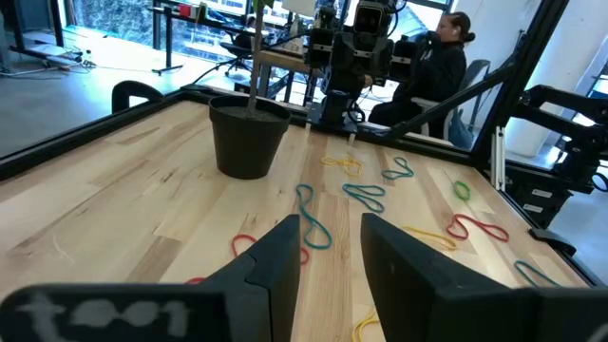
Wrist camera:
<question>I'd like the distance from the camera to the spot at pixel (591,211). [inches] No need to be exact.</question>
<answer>92</answer>
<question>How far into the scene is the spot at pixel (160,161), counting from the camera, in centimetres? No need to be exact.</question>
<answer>46</answer>
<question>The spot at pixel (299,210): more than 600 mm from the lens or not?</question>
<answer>no</answer>
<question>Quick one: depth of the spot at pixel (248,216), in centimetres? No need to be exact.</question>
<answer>38</answer>
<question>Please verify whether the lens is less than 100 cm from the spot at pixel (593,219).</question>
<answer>no</answer>
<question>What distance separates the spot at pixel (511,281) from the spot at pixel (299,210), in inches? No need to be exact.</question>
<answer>11</answer>
